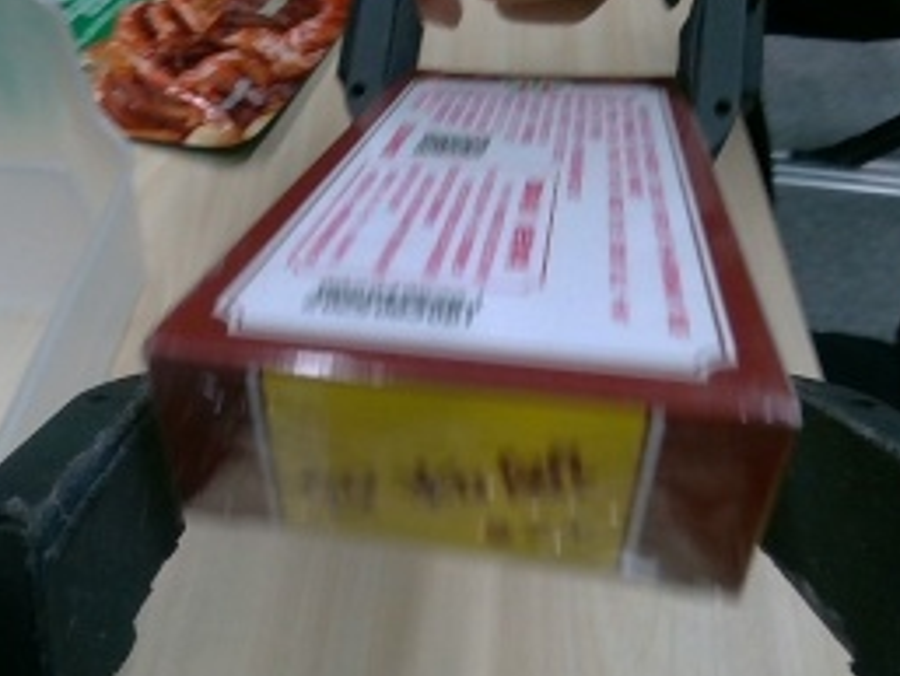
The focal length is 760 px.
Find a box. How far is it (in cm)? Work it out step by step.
Location: (464, 366)
Edge pixels: (220, 266), (770, 347)
Span in the image = sqrt((770 - 220)^2 + (347 - 266)^2) = 556 px
Physical span: about 6.2 cm
Depth = focal length * physical span / span in the image = 760 * 6.2 / 556 = 8.5 cm
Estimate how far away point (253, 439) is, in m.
0.084
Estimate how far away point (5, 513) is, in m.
0.064
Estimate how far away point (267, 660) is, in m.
0.187
